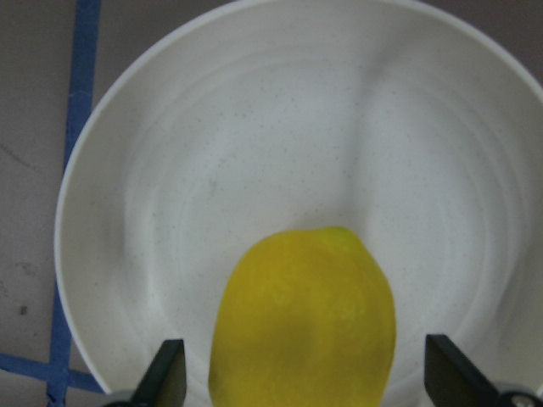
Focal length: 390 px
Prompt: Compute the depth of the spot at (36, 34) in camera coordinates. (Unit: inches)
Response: 6.3

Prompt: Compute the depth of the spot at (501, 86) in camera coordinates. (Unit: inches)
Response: 5.3

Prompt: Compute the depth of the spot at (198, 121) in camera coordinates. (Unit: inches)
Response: 6.2

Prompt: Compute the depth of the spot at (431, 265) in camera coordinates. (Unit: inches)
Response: 6.6

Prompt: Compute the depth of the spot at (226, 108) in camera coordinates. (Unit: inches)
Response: 6.1

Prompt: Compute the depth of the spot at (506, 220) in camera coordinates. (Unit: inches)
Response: 6.2

